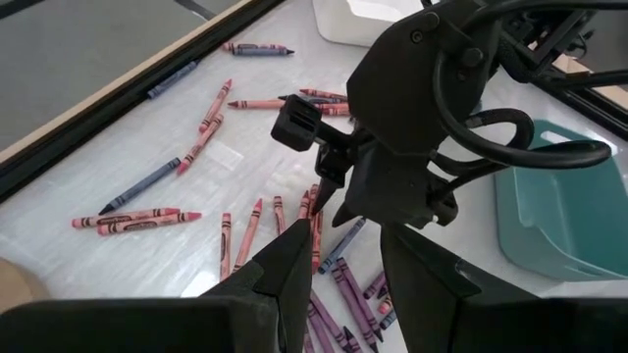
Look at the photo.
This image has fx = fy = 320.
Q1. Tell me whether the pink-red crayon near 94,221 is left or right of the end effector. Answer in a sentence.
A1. To center on the pink-red crayon near 94,221, the arm must translate left.

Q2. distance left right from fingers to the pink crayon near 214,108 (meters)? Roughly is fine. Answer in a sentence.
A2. The left/right gap between the gripper fingers and the pink crayon near 214,108 measures 0.14 meters left.

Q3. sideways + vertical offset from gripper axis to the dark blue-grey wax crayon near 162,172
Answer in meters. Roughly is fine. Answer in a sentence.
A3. It's 0.17 meters left and 0.05 meters down in the gripper's frame.

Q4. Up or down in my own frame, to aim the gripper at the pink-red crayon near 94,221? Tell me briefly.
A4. It's down in the gripper's frame.

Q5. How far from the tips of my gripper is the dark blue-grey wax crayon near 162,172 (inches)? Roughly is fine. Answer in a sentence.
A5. The straight-line distance between the gripper tips and the dark blue-grey wax crayon near 162,172 is 11 inches.

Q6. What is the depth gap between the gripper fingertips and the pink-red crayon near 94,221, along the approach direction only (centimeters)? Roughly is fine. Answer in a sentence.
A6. Projected onto the approach axis, the distance from the fingertips to the pink-red crayon near 94,221 comes to 17 centimeters.

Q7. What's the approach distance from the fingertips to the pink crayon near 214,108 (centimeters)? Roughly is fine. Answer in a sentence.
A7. In the pointing direction, the distance still to close between the jaws and the pink crayon near 214,108 is 30 centimeters.

